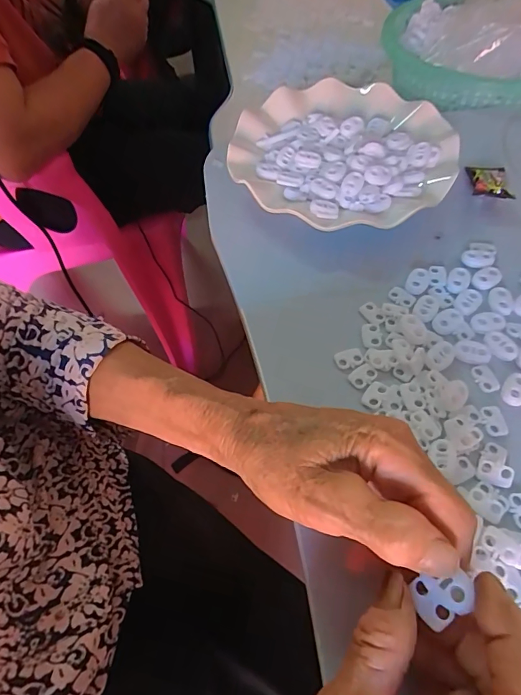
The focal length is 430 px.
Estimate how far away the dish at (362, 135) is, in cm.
36.3
